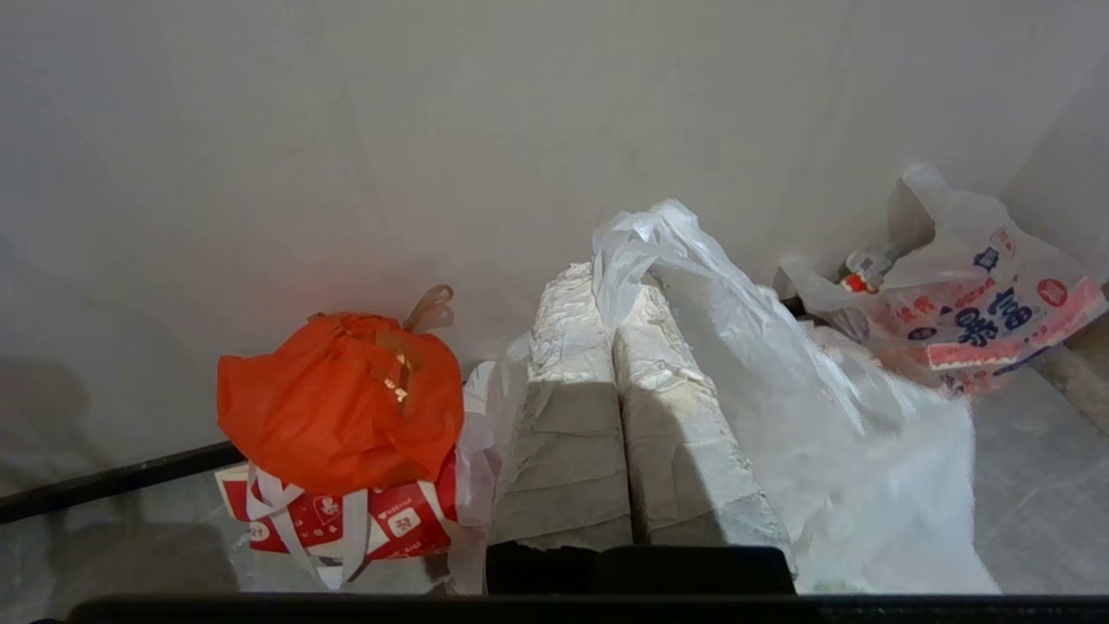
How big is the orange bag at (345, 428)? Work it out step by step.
True span ≈ 19.5 cm
Endpoints: (329, 315), (355, 490)
Span in pixels = √((355 − 329)² + (490 − 315)²) = 177 px
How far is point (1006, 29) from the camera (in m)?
0.652
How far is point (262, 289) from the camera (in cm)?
62.5
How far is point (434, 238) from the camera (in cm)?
64.2
